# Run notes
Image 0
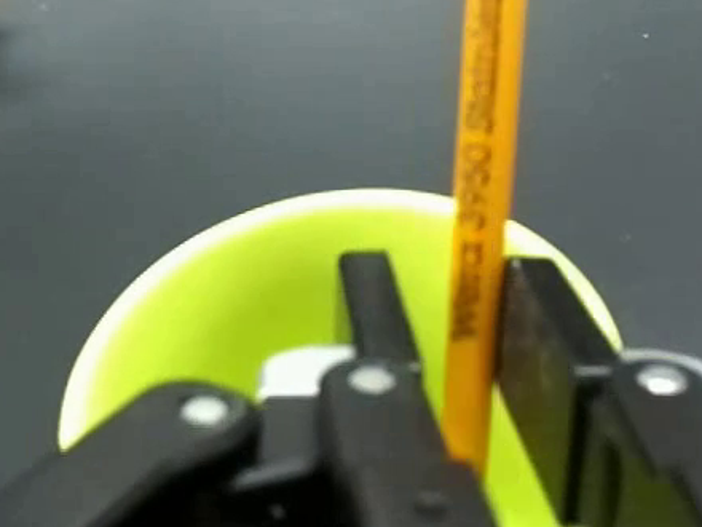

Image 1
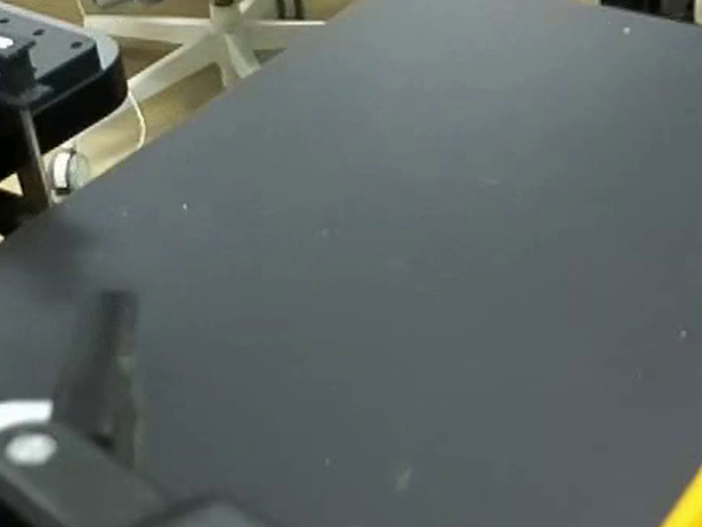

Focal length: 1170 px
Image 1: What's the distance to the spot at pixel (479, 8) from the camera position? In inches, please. 25.1 inches.
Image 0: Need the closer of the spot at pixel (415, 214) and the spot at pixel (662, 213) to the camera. The spot at pixel (415, 214).
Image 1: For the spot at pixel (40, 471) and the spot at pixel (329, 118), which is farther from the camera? The spot at pixel (329, 118).
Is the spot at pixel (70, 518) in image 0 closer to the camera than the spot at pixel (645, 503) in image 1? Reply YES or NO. YES.
